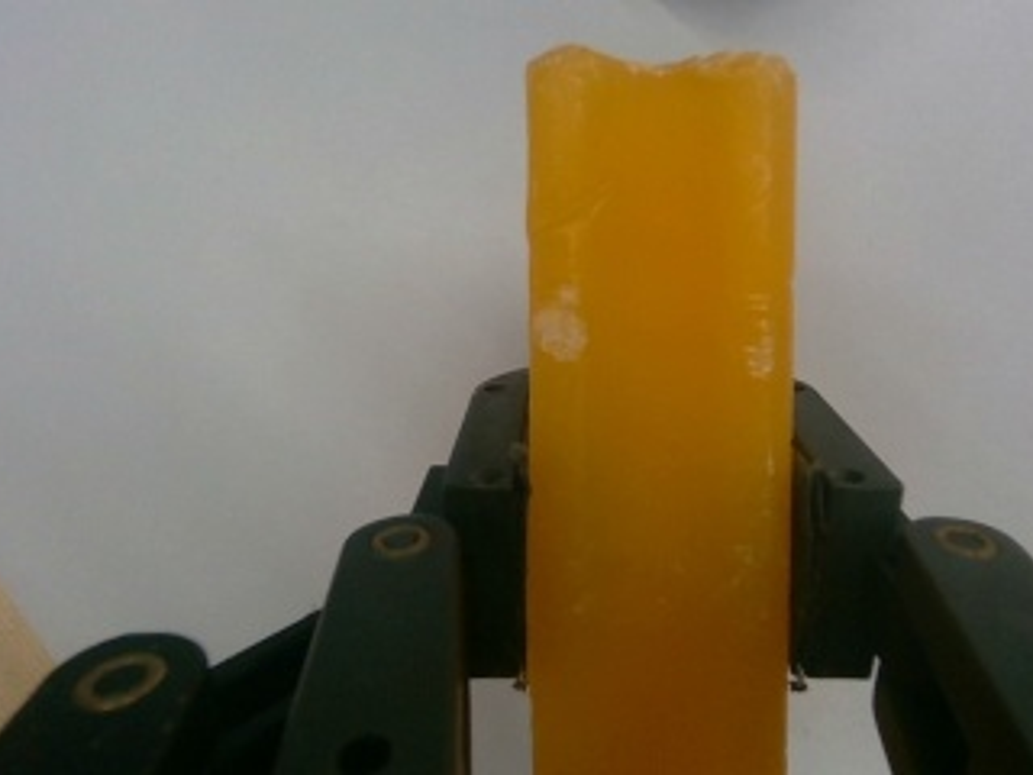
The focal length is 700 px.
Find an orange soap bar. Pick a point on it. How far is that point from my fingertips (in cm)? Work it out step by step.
Where the fingertips would meet: pixel (634, 441), depth ≈ 11.2 cm
Orange soap bar: pixel (660, 140), depth ≈ 8.1 cm
Ahead = object depth − fingertip depth = 8.1 − 11.2 = -3.1 cm
Right of the fingertips ≈ 0.0 cm
Down from the fingertips ≈ -3.7 cm
Straight-line distance = √(ahead² + right² + down²) = √((-3.1)² + 0.0² + (-3.7)²) = 4.8 cm
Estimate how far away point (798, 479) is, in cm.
8.3
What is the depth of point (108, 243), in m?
0.19
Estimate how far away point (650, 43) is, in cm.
20.9
